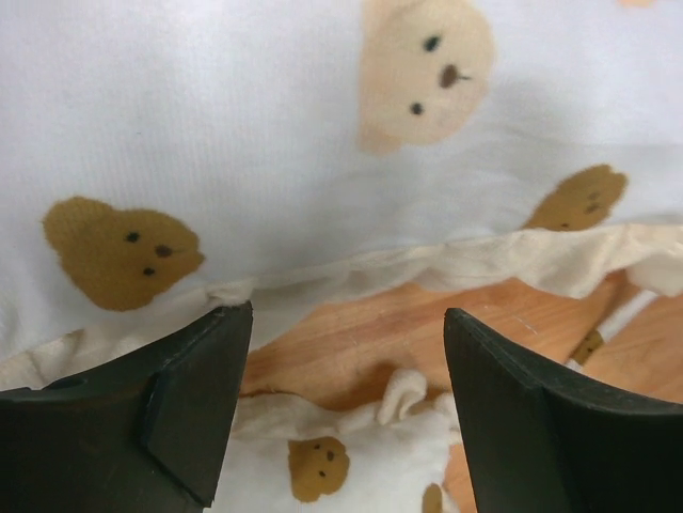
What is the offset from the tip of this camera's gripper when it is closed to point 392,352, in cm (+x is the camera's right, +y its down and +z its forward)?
(3.1, 4.4, 13.6)

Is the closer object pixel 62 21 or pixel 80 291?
pixel 62 21

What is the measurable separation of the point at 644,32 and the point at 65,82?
0.433 feet

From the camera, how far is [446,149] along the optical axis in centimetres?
10.2

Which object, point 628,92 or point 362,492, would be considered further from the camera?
point 362,492

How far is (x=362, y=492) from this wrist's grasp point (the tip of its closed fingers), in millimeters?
115

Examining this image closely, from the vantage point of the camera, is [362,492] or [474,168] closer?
[474,168]

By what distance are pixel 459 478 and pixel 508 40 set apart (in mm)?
283

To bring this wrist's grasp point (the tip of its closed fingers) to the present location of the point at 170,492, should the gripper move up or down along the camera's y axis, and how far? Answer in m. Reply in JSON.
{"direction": "down", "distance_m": 0.030}

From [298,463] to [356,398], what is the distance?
0.071 m

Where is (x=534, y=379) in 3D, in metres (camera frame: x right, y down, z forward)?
(0.037, 0.024, 0.082)

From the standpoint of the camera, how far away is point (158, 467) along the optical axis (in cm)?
8.0

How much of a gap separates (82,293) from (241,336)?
0.165ft

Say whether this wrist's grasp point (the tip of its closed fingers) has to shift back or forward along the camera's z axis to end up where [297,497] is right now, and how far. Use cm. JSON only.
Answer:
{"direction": "forward", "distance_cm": 5.1}

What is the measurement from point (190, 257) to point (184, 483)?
0.052 meters

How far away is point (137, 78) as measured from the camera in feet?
0.255

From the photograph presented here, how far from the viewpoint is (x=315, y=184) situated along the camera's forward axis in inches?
3.89

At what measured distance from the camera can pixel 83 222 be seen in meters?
0.088

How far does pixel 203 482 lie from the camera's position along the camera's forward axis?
0.343 ft

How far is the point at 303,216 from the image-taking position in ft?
0.345

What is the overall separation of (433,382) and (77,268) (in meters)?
0.245

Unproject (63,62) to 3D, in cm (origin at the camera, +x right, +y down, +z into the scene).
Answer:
(-5.2, -3.6, 7.5)

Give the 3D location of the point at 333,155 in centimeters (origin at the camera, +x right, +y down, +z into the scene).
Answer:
(-0.3, -2.4, 9.5)

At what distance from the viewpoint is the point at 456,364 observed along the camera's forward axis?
13.0 cm

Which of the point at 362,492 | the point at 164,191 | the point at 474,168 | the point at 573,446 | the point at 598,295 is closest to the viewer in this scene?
the point at 573,446

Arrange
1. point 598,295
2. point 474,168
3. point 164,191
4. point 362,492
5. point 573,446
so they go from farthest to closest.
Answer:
1. point 598,295
2. point 362,492
3. point 474,168
4. point 164,191
5. point 573,446

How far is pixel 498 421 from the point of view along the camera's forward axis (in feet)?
0.307
